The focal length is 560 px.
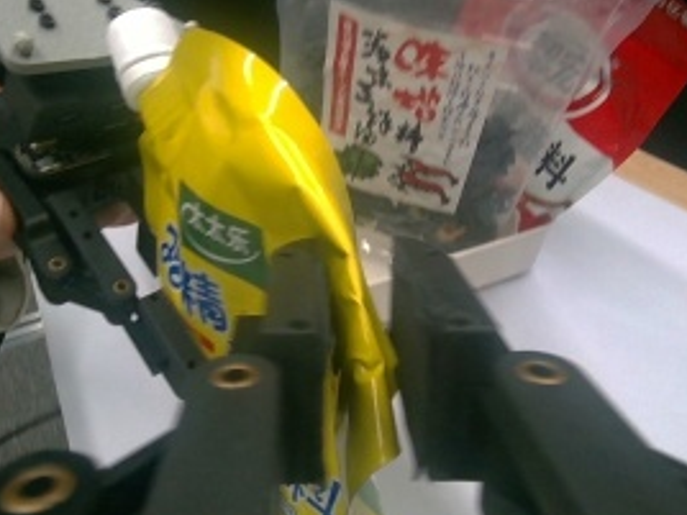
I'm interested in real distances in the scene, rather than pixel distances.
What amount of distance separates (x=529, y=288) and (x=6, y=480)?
0.395m

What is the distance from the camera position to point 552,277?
0.420 m

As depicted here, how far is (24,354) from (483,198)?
121.7 cm

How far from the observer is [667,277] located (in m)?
0.422

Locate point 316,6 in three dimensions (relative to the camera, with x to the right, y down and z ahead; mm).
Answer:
(-15, -139, 305)

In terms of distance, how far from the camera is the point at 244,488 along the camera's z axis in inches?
2.05

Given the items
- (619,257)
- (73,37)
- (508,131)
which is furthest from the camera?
(619,257)

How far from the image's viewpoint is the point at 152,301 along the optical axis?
185 mm

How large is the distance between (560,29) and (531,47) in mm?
15

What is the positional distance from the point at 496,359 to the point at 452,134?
10.62 inches

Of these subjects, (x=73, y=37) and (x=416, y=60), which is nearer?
(x=73, y=37)

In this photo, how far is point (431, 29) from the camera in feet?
0.936

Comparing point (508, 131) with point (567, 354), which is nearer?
point (508, 131)

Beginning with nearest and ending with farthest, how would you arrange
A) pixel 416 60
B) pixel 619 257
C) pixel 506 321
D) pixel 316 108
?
pixel 416 60
pixel 316 108
pixel 506 321
pixel 619 257

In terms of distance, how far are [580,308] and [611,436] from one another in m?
0.363

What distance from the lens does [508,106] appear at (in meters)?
0.310

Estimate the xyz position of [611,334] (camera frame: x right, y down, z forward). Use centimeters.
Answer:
(17.6, 5.1, 37.9)

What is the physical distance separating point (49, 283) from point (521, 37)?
24.1 centimetres

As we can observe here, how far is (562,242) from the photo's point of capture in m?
0.452

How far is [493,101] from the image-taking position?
30.8 cm

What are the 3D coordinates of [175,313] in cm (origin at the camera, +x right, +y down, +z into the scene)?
(-5.6, 1.9, 18.3)

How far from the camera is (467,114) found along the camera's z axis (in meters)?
0.316

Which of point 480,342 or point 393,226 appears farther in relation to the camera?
point 393,226
